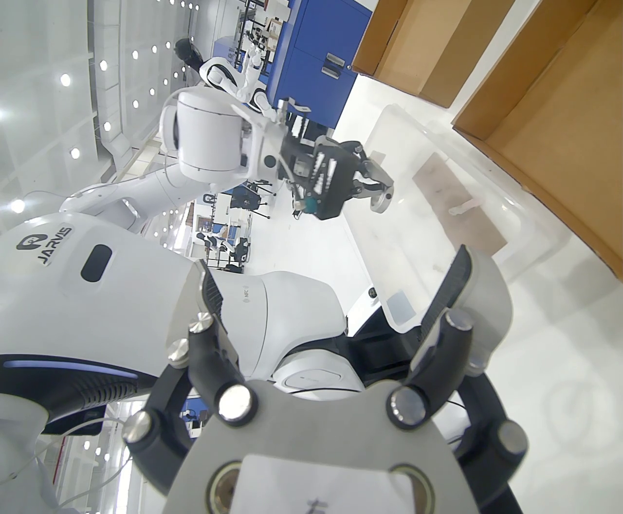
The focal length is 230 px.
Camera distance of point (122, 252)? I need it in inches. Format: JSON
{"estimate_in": 13.4}
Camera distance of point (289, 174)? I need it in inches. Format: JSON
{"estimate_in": 10.8}
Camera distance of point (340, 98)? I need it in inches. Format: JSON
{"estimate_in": 56.0}
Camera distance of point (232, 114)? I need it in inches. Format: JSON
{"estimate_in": 10.4}
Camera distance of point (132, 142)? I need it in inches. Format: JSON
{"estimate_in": 181.2}
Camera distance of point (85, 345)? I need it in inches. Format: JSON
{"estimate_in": 10.4}
